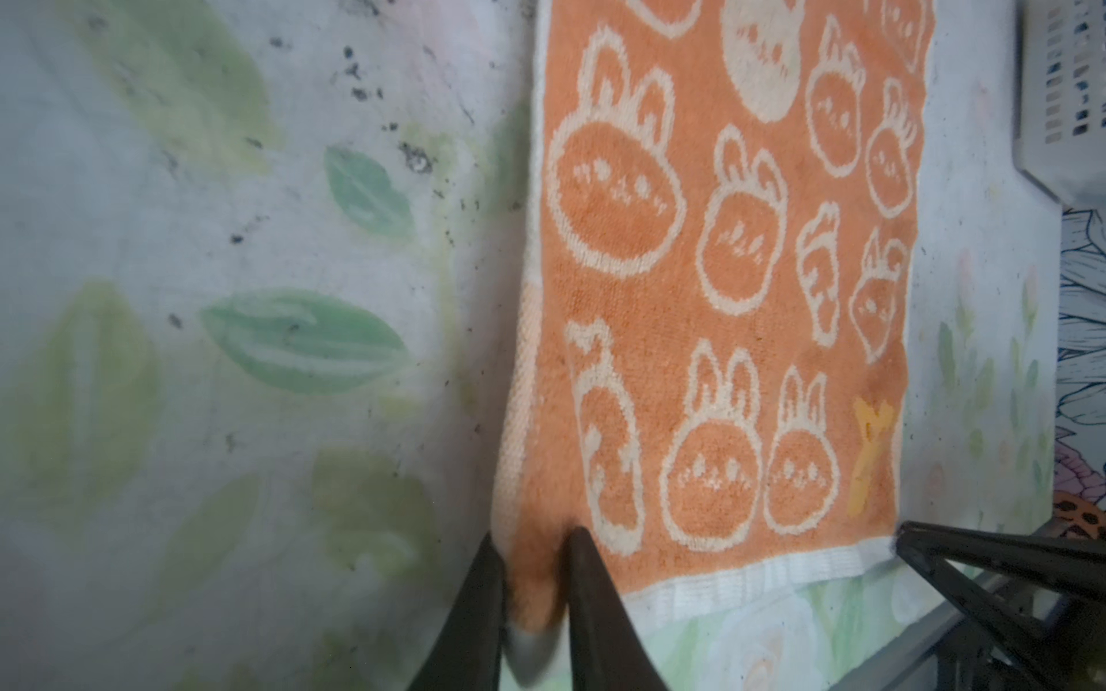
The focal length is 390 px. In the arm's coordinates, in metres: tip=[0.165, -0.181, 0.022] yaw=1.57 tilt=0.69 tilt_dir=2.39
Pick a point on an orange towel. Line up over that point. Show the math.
Orange towel: at (708, 390)
Going straight down, the gripper lands at: (535, 557)
Gap right in the image ≈ 0.076 m
Gap up in the image ≈ 0.032 m
Image right, in the arm's axes = (cos(yaw), sin(yaw)) = (cos(1.57), sin(1.57)) = (0.001, 1.000)
Image up, in the arm's axes = (-sin(yaw), cos(yaw)) = (-1.000, 0.001)
Move = gap right · image right + gap up · image up = 0.076 · (0.001, 1.000) + 0.032 · (-1.000, 0.001) = (-0.032, 0.076) m
New position = tip + move = (0.165, -0.181) + (-0.032, 0.076) = (0.133, -0.105) m
Length of the move = √((-0.032)² + 0.076²) = 0.082 m
Already lined up (within 0.02 m)? 0.082 ≥ 0.02, so no
